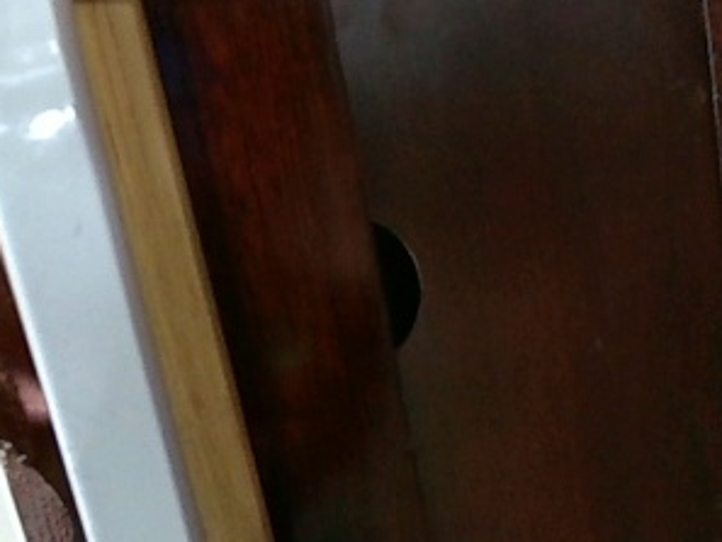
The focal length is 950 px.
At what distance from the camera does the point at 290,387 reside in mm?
152

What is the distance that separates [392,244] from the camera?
23.9cm

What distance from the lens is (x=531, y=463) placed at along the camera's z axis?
25.9 cm

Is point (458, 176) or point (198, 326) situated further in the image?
point (458, 176)

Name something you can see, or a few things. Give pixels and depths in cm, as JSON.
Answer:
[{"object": "white loop handle", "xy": [91, 377], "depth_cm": 11.1}, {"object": "pale wood strip", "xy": [161, 256], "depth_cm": 12.9}]

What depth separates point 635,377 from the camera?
0.841 ft

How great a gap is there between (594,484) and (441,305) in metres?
0.07

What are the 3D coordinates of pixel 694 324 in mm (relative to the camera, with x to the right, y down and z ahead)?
(86, 14, 255)

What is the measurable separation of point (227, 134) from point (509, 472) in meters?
0.15

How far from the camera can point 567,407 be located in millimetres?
256

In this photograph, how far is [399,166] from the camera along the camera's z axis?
9.21 inches

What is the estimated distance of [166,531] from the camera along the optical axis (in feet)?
0.39

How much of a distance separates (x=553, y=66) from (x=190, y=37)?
12.1 centimetres

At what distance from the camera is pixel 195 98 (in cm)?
13.8

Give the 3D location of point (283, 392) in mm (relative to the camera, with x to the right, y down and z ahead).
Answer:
(-13, 20, 152)

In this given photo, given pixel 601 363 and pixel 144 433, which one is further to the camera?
pixel 601 363

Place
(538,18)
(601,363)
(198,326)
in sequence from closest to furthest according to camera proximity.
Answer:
(198,326) < (538,18) < (601,363)

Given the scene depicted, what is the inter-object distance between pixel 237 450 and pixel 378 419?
0.03 m
